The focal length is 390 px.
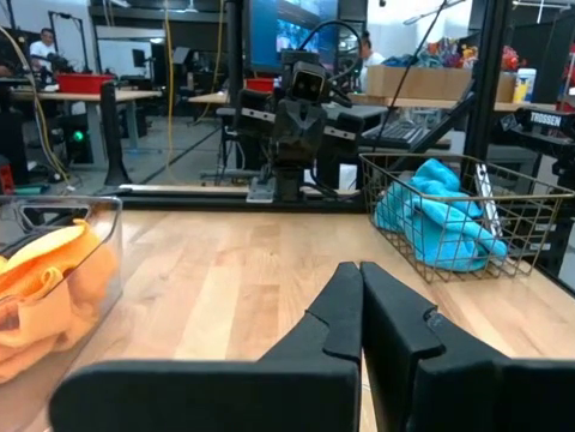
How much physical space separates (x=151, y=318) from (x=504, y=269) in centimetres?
47.2

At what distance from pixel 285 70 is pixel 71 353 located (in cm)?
47.9

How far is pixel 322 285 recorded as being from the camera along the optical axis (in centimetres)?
49.8

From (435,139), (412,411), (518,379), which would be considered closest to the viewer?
(518,379)

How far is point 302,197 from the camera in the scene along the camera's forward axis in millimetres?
777

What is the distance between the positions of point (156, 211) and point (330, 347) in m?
0.741

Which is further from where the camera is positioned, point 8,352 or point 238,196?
point 238,196

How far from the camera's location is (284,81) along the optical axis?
2.022 feet

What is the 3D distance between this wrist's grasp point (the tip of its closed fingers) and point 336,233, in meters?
0.558

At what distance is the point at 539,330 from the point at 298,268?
301mm

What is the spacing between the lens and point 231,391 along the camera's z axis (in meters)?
0.035

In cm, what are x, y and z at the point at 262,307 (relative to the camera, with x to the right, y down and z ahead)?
(-2.7, 10.7, 45.5)

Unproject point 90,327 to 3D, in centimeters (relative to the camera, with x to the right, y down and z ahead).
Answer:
(-18.9, 10.7, 39.0)

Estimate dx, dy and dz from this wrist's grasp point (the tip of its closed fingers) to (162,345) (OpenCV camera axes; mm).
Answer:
(-143, 107, 286)

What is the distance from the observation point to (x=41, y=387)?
1.110ft

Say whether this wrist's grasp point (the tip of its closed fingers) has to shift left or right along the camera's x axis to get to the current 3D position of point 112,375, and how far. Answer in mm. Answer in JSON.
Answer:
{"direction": "left", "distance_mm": 36}

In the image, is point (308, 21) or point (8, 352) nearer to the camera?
point (8, 352)

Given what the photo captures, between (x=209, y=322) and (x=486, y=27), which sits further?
(x=486, y=27)

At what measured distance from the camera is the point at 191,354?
1.247 ft

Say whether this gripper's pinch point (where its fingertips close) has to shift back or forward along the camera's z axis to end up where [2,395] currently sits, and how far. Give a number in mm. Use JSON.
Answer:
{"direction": "forward", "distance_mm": 221}

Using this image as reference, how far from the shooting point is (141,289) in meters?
0.492

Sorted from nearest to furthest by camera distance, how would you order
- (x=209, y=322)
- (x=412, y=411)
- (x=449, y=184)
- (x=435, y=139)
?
1. (x=412, y=411)
2. (x=209, y=322)
3. (x=449, y=184)
4. (x=435, y=139)

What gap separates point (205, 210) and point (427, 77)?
1.812m

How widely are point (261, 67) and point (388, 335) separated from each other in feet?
3.967

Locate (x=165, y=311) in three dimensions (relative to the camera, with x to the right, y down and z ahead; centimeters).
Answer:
(-13.6, 10.8, 45.0)

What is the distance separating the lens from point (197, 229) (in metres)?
0.673

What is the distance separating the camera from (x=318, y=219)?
0.727 meters
